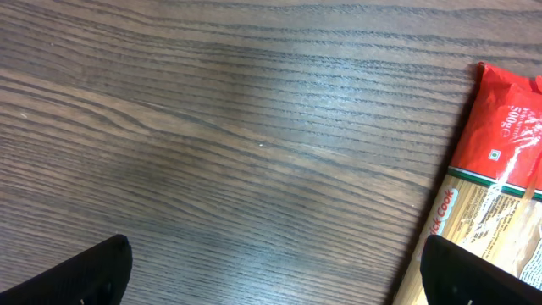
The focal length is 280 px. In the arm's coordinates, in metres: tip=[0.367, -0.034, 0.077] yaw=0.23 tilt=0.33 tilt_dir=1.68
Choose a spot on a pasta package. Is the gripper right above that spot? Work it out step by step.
Pasta package: at (486, 211)
Going straight down, the gripper lands at: (265, 188)
Gap right in the picture: about 0.135 m
Gap up in the picture: about -0.009 m
Picture right, in the arm's axes = (cos(yaw), sin(yaw)) = (cos(0.23), sin(0.23)) = (0.974, 0.228)
Picture up, in the arm's axes = (-sin(yaw), cos(yaw)) = (-0.228, 0.974)
Move = gap right * picture right + gap up * picture up = 0.135 * (0.974, 0.228) + (-0.009) * (-0.228, 0.974) = (0.134, 0.022) m
New position = tip + move = (0.367, -0.034) + (0.134, 0.022) = (0.501, -0.012) m
Length of the move = sqrt(0.134^2 + 0.022^2) = 0.136 m
Lined up (within 0.02 m)? 0.136 >= 0.02, so no
